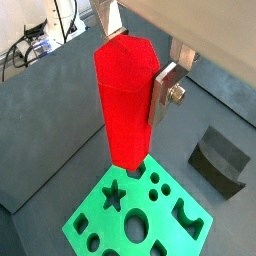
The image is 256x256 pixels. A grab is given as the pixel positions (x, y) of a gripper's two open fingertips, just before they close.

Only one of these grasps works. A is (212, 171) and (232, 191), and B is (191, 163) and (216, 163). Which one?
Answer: B

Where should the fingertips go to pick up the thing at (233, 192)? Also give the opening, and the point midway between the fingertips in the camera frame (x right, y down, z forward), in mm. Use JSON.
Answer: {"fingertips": [[200, 177], [218, 165]], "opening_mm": 62, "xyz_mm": [219, 83, 402]}

